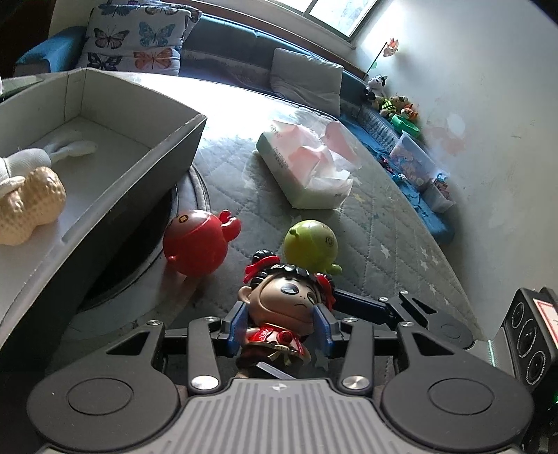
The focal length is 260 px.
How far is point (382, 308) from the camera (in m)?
0.19
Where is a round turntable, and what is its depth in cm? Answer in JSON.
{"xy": [195, 185], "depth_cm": 26.0}
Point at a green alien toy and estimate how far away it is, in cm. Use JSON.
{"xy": [310, 243], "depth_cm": 21.9}
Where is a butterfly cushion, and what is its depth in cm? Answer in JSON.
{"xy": [136, 45], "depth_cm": 90.6}
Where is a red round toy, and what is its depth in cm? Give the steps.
Location: (197, 244)
Opposite edges: (169, 222), (226, 255)
Size in the image = √((226 − 169)² + (255 − 222)²) = 66 px
Physical size ≈ 4.6 cm
Distance from the camera = focal length × physical size / size in the image = 260 × 4.6 / 66 = 18.1 cm
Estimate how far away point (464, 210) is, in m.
1.58
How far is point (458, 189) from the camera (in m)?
1.61
